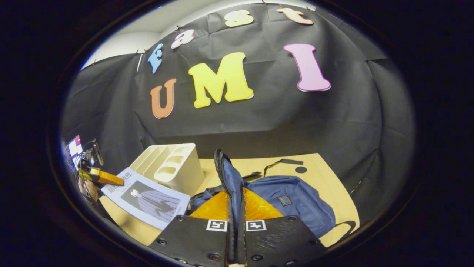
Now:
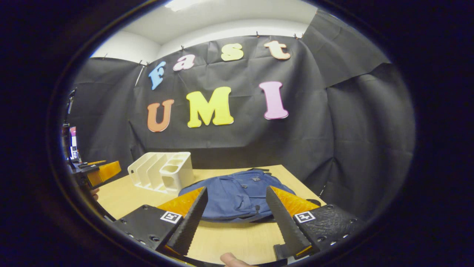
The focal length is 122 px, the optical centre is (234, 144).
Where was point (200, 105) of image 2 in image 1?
[206, 79]
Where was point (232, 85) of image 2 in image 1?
[246, 50]
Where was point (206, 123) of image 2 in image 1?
[217, 100]
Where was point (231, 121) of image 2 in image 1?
[250, 94]
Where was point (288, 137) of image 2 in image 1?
[330, 118]
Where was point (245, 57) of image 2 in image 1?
[257, 21]
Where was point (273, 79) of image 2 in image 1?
[301, 42]
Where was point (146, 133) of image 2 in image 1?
[152, 121]
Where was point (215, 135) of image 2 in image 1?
[230, 115]
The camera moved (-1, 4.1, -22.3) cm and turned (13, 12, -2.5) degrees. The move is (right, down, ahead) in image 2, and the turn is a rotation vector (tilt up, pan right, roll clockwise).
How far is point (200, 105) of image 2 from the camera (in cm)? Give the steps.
Match in image 1: (206, 79)
Lens distortion: too large to triangulate
Estimated depth: about 84.6 cm
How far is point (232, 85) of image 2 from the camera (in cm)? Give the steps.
Match in image 1: (246, 50)
Lens distortion: too large to triangulate
Estimated depth: about 80.2 cm
